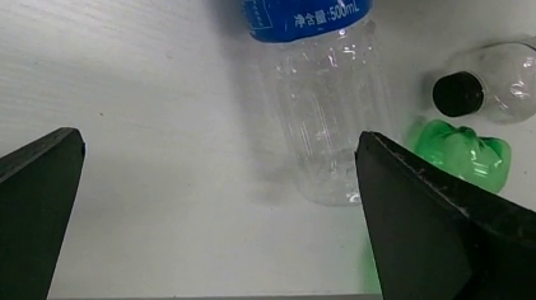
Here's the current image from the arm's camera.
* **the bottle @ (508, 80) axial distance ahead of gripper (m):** 0.139
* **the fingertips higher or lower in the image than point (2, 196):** higher
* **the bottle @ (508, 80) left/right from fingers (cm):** right: 19.3
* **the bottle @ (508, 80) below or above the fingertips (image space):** above
